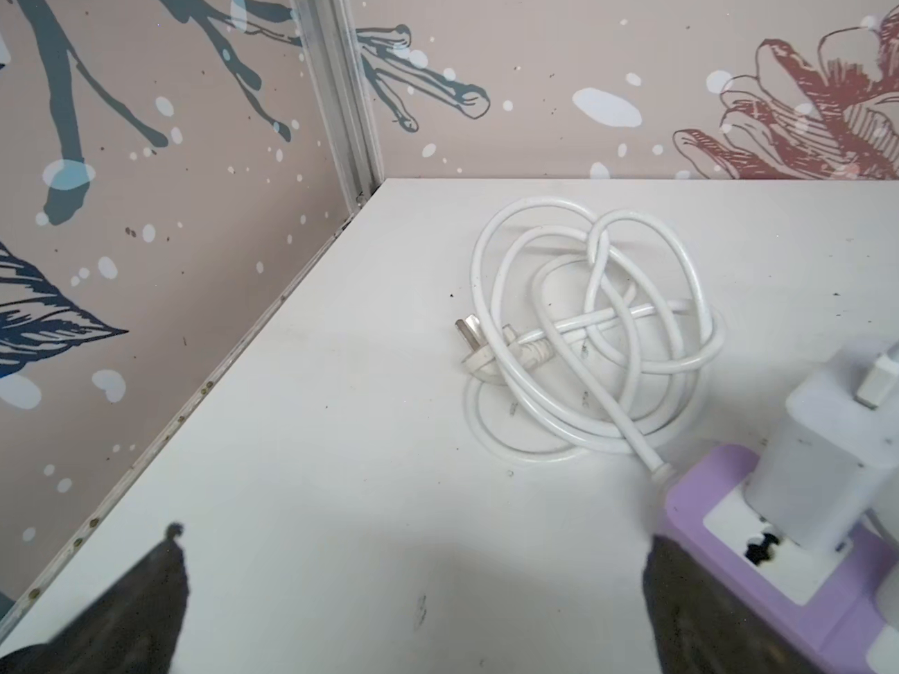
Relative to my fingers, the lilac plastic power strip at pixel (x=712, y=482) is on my right.
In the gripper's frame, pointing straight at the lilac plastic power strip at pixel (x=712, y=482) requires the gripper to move down.
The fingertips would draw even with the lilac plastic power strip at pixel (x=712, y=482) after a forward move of 6.9 centimetres.
